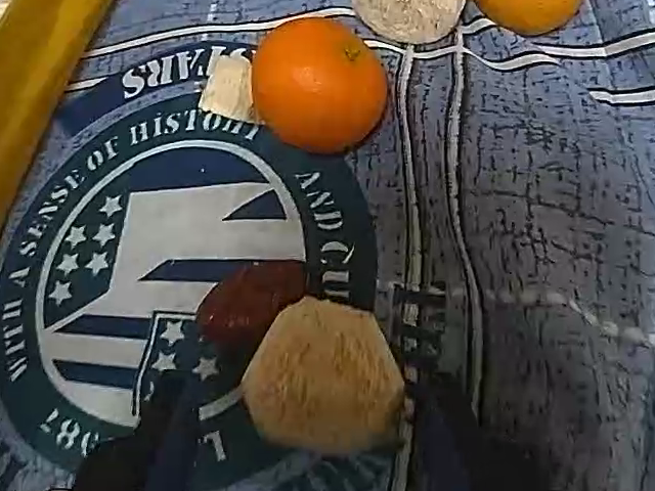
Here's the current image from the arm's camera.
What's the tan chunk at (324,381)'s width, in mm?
Roughly 29 millimeters.

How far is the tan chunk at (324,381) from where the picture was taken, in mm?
The depth is 112 millimeters.

